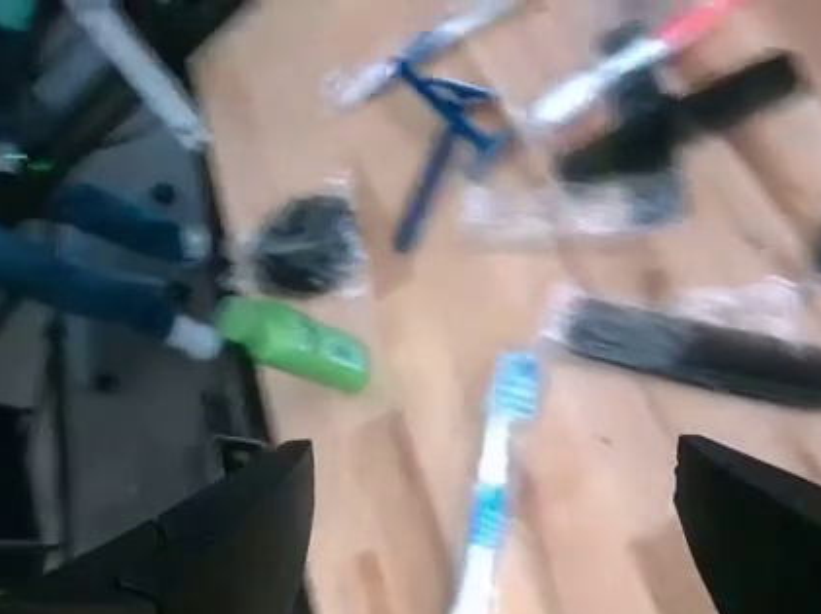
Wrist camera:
<question>Estimate depth: the green bottle @ [297, 344]. Spell it out.</question>
<answer>thirteen inches</answer>
